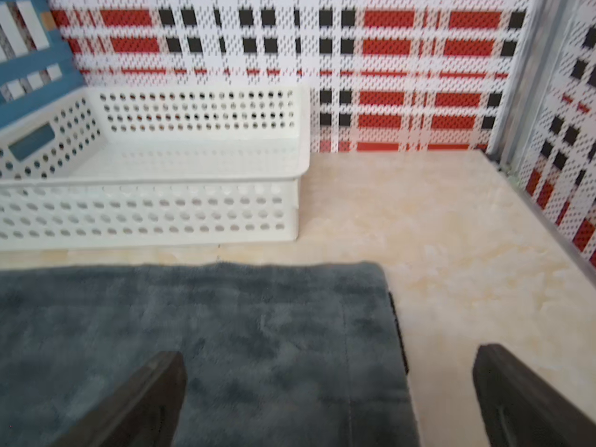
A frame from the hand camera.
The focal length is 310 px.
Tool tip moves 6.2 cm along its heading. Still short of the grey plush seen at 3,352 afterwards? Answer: yep
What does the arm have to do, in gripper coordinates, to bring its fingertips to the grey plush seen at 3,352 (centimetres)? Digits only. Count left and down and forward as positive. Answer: 23.6, 11.1, 9.3
